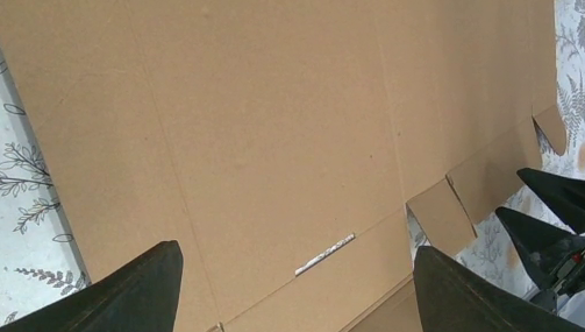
Q1. How far from the camera would you say the point at 112,143 is?
(A) 3.7 inches
(B) 5.8 inches
(C) 14.9 inches
(D) 9.3 inches
A1. D

Q2. The point at 193,260 vs the point at 435,78, which is nearer the lens?
(A) the point at 435,78
(B) the point at 193,260
A2. B

Q3. depth of the point at 370,97
(A) 6.4 inches
(B) 14.1 inches
(C) 31.0 inches
(D) 2.9 inches
A3. B

Q4. Along the viewing direction, how far away is the point at 187,198?
(A) 16.7 inches
(B) 10.5 inches
A4. B

Q5. If I'm looking through this camera, how far away is the point at 423,14?
(A) 15.5 inches
(B) 22.6 inches
(C) 7.3 inches
(D) 10.7 inches
A5. A

Q6. Please give distance of the point at 435,78 from the point at 48,252.
(A) 12.4 inches
(B) 20.3 inches
A6. A

Q7. What depth does the camera see the point at 48,252 at?
(A) 8.8 inches
(B) 4.3 inches
A7. A

